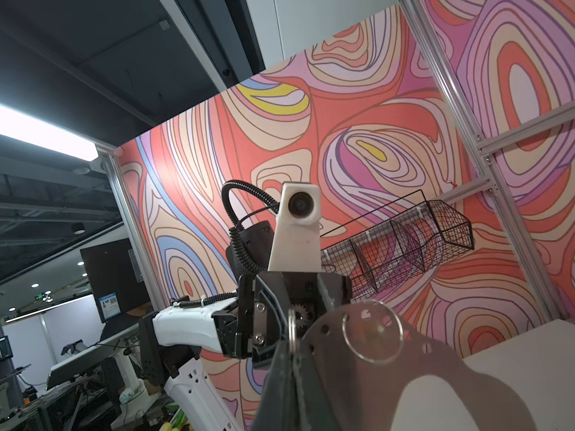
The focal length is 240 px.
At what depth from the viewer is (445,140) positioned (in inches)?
27.92

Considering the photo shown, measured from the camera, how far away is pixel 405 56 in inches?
28.79

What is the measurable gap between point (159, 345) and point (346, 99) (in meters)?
0.754

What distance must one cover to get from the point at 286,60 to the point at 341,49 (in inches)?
6.80

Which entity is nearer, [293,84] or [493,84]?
[493,84]

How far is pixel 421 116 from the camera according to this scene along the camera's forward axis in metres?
0.719

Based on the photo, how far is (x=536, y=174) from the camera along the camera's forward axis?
0.575m

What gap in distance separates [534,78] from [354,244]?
0.515 m

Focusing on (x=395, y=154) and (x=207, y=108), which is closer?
(x=395, y=154)

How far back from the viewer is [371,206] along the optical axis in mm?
719

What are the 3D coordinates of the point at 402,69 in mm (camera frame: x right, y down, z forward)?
(351, -416, 731)

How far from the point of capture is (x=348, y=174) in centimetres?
73.2

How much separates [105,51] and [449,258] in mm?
3107

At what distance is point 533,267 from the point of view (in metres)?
0.649

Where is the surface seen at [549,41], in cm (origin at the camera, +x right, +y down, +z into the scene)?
(50.4, -31.4, 46.1)

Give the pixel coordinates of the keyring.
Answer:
[373, 361]

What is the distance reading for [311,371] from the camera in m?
0.074

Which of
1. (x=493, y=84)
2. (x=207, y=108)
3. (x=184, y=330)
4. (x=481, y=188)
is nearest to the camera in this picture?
(x=184, y=330)
